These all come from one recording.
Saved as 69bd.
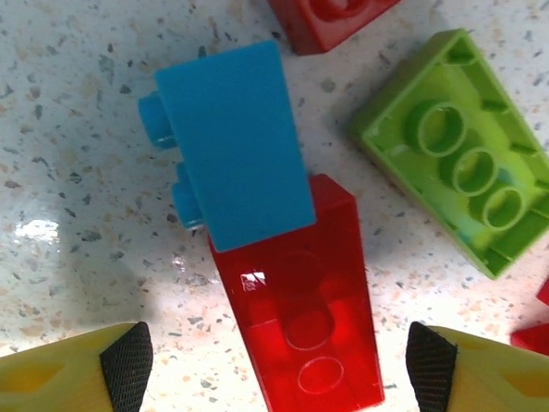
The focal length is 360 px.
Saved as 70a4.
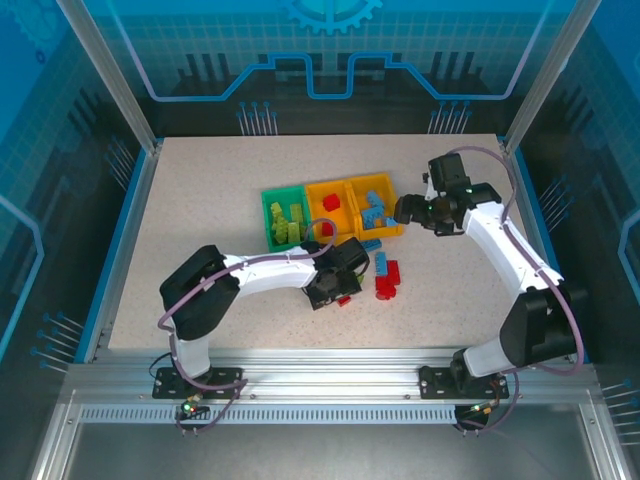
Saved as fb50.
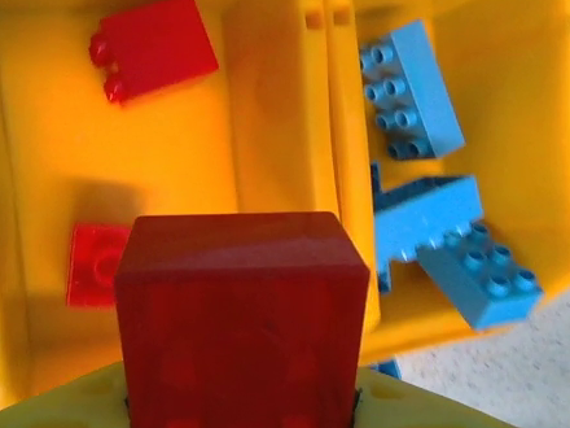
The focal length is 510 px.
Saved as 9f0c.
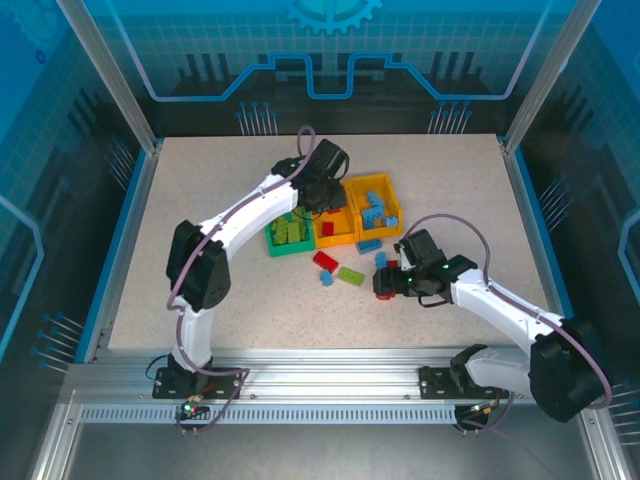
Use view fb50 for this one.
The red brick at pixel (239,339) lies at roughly 2.4 inches from the camera.
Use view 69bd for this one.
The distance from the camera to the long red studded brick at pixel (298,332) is 3.4 inches.
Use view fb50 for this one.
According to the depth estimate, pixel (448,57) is 10.7 inches from the camera.
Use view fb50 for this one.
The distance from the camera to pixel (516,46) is 9.3 inches.
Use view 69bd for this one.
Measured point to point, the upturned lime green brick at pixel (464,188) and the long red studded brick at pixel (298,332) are 2.2 inches apart.
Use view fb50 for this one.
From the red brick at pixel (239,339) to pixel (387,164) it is 8.7 inches.
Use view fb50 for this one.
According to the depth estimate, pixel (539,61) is 8.9 inches from the camera.
